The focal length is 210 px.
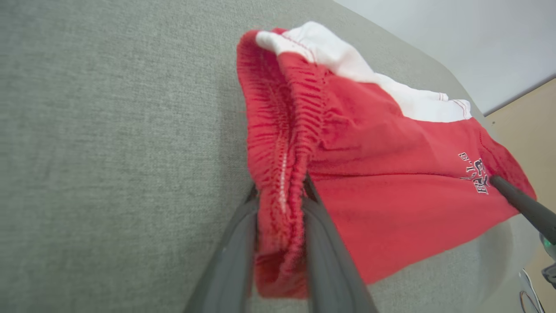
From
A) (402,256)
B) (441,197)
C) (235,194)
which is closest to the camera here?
(235,194)

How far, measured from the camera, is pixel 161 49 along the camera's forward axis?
0.379 ft

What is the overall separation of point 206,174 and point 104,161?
41mm

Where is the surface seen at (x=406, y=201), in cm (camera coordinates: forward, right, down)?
(13.7, 8.5, 3.3)

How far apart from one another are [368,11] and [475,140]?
1.524 feet

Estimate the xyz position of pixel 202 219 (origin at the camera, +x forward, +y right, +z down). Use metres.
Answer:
(0.095, -0.033, 0.031)

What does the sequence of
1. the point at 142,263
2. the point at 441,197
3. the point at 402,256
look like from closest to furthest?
the point at 142,263 → the point at 402,256 → the point at 441,197

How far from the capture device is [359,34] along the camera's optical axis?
0.27 meters

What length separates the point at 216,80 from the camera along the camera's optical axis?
124mm

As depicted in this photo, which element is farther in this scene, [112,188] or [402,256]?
[402,256]

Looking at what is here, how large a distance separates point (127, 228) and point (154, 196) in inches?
0.58

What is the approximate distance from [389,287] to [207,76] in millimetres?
174

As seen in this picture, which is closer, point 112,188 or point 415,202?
point 112,188

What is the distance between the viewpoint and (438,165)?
16.6 cm

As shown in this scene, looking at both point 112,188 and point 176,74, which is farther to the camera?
point 176,74

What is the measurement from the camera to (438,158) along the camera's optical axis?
0.17 meters

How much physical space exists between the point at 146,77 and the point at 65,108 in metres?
0.04

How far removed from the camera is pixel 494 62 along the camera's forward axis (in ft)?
2.56

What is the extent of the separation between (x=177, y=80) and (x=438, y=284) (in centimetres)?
23.3

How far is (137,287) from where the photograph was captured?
0.08 metres

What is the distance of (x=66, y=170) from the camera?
7.8 cm

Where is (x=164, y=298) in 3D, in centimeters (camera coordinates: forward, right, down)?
(8.0, -4.3, 5.7)

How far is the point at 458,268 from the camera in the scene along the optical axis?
17.9 cm
